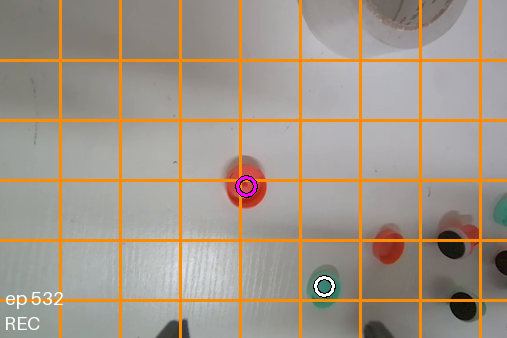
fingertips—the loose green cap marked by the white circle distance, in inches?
Approx. 5.7 inches
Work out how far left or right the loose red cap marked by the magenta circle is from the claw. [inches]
0.8 inches left
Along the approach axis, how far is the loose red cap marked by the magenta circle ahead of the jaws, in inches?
Approx. 4.1 inches
